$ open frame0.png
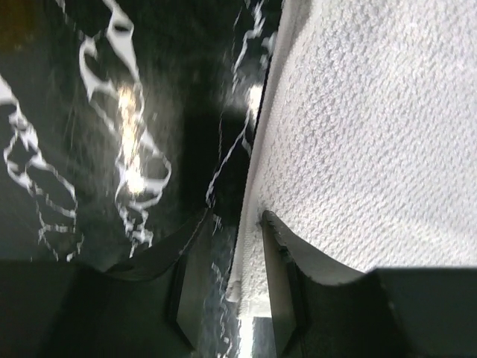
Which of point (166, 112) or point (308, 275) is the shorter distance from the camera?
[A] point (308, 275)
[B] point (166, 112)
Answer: [A]
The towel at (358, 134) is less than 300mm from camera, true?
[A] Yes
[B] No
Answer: [A]
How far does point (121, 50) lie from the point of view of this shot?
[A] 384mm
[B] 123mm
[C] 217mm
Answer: [B]
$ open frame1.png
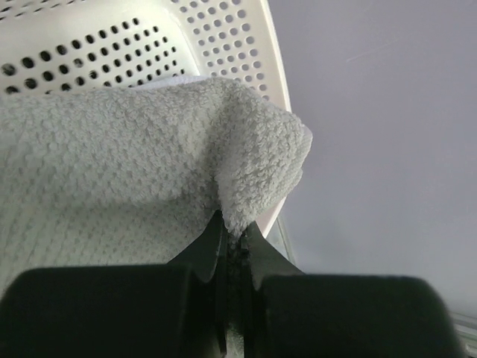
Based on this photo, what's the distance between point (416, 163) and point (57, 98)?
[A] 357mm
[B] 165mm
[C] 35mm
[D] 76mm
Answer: [A]
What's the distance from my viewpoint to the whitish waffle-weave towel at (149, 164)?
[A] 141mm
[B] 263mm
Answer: [A]
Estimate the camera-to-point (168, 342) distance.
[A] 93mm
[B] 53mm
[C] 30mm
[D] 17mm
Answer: [C]
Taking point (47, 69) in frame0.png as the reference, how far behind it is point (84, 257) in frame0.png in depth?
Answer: 30mm
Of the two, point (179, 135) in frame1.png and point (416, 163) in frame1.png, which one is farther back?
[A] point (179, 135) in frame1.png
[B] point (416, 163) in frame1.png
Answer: [B]
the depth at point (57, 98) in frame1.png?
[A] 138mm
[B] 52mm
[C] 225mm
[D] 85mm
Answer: [A]
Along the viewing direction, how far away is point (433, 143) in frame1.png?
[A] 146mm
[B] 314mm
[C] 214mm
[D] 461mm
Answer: [B]
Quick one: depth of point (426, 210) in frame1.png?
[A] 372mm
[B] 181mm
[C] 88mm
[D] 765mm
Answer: [A]
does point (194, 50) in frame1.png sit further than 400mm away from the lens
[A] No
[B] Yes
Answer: [A]
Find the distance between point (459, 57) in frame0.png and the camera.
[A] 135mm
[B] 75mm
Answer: [A]
